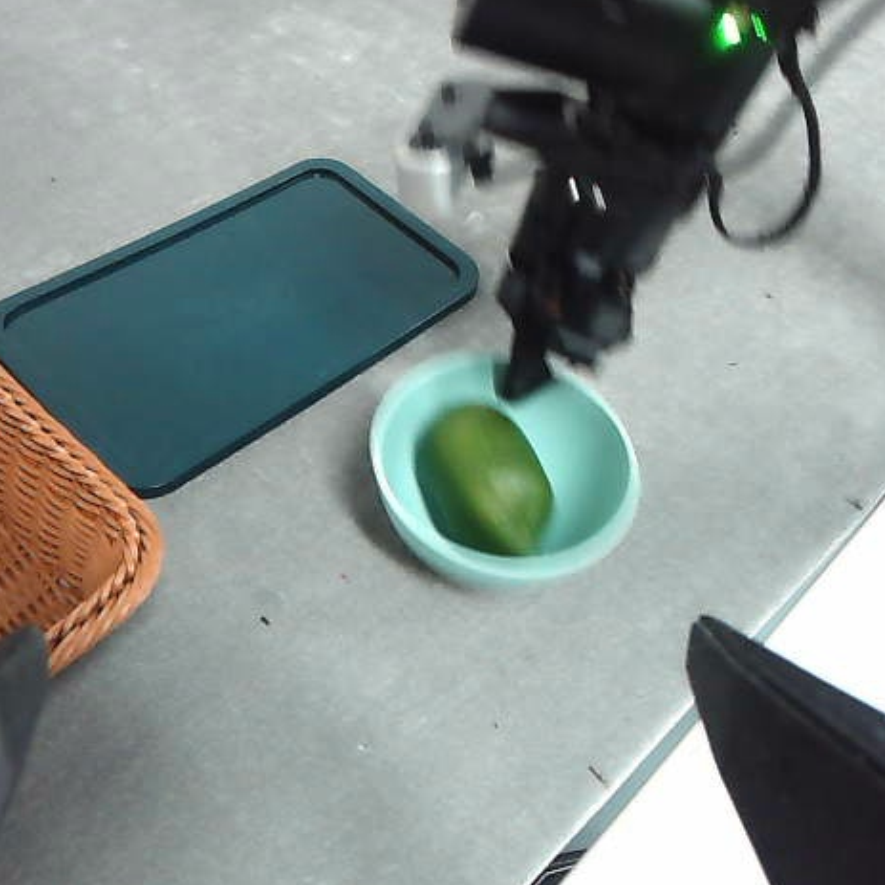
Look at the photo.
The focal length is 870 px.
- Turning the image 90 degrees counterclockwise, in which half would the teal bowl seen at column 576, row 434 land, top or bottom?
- top
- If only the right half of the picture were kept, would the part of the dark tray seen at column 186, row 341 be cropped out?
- yes
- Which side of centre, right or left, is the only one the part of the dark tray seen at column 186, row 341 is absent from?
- right
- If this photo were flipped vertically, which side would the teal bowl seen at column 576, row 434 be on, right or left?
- right
